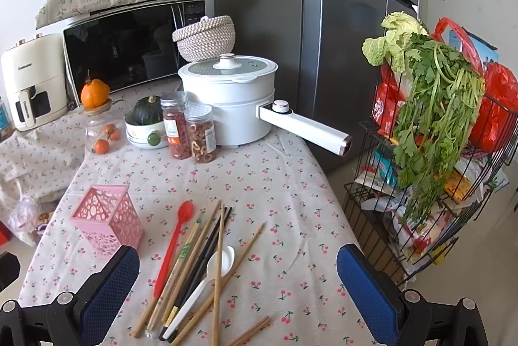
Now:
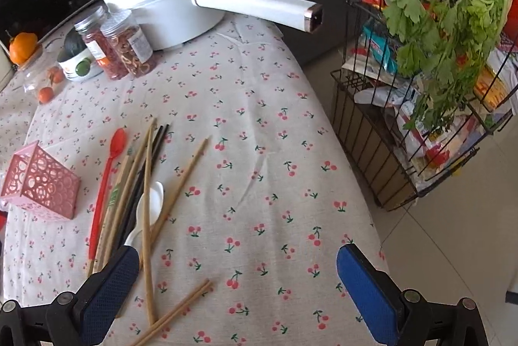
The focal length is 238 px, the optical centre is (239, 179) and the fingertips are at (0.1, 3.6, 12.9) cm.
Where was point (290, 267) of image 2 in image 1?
[325, 310]
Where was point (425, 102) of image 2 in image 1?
[413, 204]
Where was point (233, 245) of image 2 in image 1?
[286, 295]
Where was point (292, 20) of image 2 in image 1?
[330, 145]
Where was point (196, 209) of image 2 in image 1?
[257, 270]
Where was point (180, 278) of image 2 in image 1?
[242, 316]
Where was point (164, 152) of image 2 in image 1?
[228, 227]
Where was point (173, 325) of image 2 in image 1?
out of view
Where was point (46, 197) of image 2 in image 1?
[122, 235]
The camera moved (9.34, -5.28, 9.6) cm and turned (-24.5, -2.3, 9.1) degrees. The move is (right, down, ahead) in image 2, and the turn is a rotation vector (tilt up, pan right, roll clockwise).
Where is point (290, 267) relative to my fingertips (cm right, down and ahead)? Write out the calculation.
Same point in image 1: (325, 310)
Lens distortion: too large to triangulate
Depth by eye ~ 20.4 cm
Right of the camera ~ 4.6 cm
Down from the camera ~ 8.1 cm
From the fingertips = (right, down, depth) - fingertips = (4.6, 8.1, 20.4) - (0.1, 3.6, 12.9) = (4.5, 4.5, 7.5) cm
Between the fingers? no
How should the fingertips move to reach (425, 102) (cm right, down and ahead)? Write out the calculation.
Same point in image 1: (413, 204)
Lens distortion: too large to triangulate
Depth by eye ~ 17.7 cm
Right of the camera ~ 18.8 cm
Down from the camera ~ -7.8 cm
From the fingertips = (right, down, depth) - fingertips = (18.8, -7.8, 17.7) - (0.1, 3.6, 12.9) = (18.7, -11.4, 4.8) cm
Between the fingers? no
